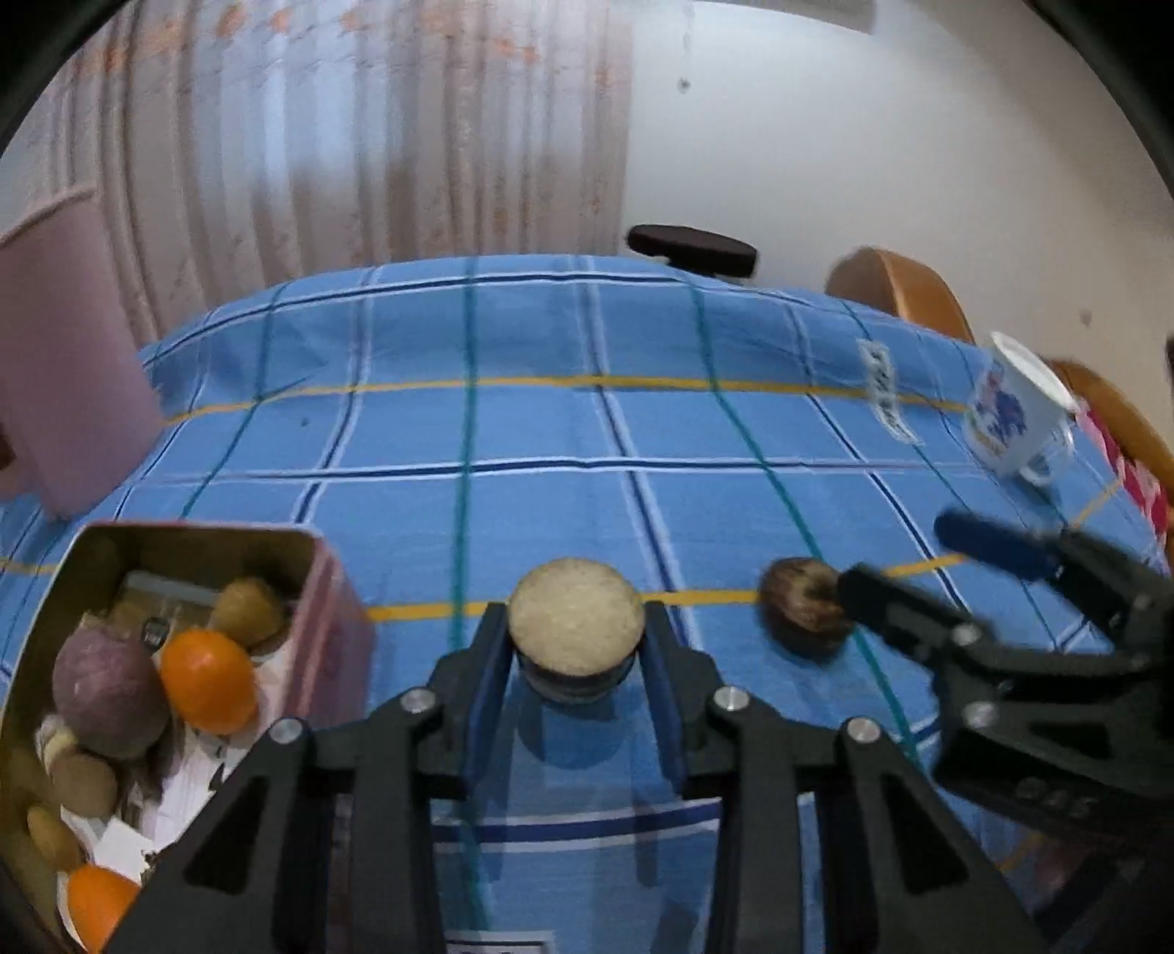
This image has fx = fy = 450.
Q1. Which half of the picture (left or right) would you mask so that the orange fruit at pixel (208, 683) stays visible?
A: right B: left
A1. A

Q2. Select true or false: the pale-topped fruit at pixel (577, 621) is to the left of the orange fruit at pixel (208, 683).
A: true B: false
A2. B

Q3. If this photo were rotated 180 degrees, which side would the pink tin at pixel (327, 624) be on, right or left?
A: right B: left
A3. A

